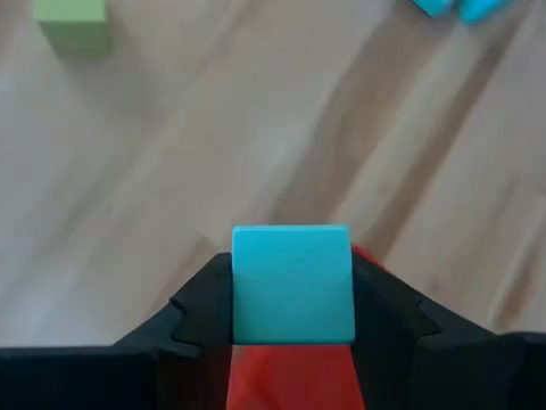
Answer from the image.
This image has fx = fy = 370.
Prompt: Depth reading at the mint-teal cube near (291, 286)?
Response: Around 9.3 centimetres

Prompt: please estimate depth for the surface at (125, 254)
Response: Around 18.4 centimetres

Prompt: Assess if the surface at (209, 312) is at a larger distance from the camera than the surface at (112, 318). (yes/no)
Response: No

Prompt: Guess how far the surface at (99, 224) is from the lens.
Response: Around 18.2 centimetres

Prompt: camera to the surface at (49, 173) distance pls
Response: Around 17.6 centimetres

